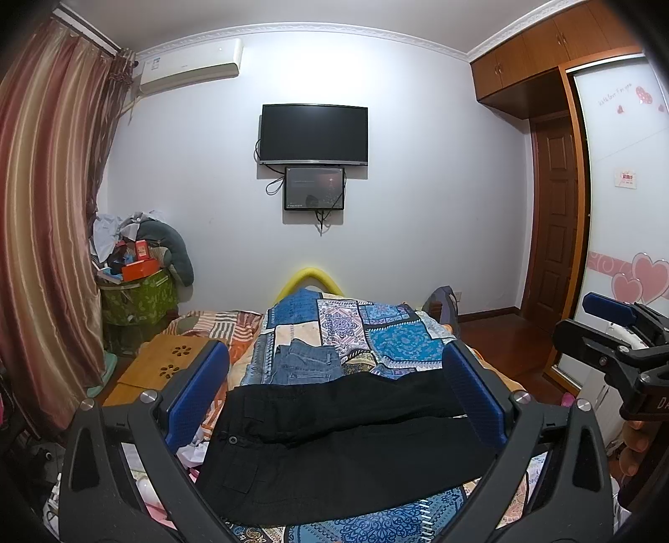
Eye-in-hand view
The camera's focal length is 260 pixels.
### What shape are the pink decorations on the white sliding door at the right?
They are heart-shaped.

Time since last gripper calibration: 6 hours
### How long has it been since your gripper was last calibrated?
6 hours

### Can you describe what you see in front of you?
I see a bedroom with black pants and folded denim on a patchwork-covered bed, a screen on the white wall, a striped curtain on the left, and gripper jaws with blue pads in the foreground.

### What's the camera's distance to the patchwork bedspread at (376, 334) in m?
0.91 m.

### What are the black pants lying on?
The black pants are lying on a bed with a patchwork cover.

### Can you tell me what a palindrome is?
A palindrome is a word or phrase that reads the same forwards and backwards, such as 'level'.

